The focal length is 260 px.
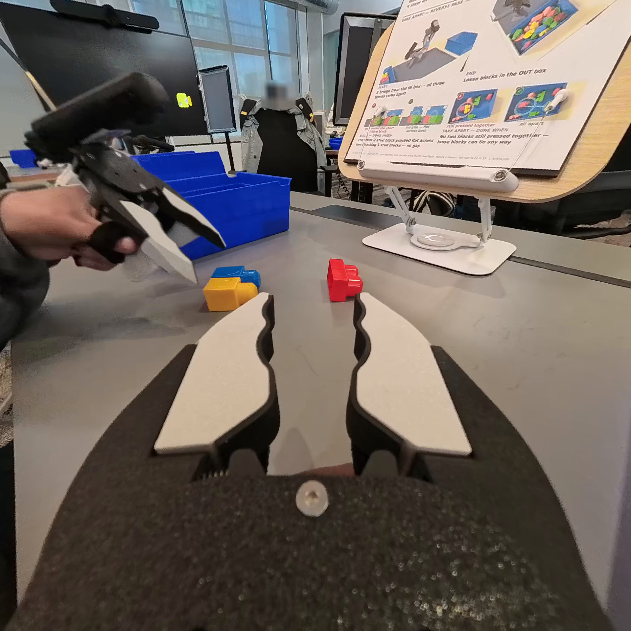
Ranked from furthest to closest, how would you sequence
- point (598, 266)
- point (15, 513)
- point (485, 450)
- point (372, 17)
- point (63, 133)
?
1. point (372, 17)
2. point (598, 266)
3. point (63, 133)
4. point (15, 513)
5. point (485, 450)

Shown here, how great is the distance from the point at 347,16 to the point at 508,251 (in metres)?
1.04

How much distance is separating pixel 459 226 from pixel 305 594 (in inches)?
25.85

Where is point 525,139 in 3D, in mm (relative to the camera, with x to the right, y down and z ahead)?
(228, -191, 287)

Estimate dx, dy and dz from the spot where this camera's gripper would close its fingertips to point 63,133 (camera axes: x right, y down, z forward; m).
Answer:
(-0.213, -0.145, 0.081)

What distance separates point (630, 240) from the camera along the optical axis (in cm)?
223.6

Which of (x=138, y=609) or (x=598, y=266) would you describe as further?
(x=598, y=266)

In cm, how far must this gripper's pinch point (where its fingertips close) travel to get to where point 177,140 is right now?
550.0

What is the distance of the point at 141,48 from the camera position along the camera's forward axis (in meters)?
2.90

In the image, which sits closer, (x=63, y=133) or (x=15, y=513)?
(x=15, y=513)

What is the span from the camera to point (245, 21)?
4.53m

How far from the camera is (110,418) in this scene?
0.21 meters

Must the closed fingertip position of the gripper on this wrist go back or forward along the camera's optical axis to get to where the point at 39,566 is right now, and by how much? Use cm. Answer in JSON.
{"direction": "back", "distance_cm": 9.9}

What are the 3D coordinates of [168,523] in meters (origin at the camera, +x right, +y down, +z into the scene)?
(-0.026, 0.036, 0.046)

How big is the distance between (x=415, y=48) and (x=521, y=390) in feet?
1.53

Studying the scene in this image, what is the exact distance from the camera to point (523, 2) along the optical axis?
0.30m

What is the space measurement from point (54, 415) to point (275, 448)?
18.5 centimetres

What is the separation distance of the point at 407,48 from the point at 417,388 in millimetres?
521

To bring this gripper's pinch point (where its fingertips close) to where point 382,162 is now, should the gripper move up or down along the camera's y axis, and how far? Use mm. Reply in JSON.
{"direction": "up", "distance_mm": 218}

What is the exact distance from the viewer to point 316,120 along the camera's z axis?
95.56 inches

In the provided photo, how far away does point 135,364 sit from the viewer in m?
0.26

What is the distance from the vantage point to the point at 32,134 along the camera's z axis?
22.4 centimetres

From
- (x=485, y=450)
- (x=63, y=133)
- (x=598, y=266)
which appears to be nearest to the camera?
(x=485, y=450)

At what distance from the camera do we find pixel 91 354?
0.27m

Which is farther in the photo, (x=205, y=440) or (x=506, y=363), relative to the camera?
(x=506, y=363)

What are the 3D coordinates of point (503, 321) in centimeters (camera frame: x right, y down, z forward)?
(20.6, 0.6, 29.1)

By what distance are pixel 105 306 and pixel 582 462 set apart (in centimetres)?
49.2
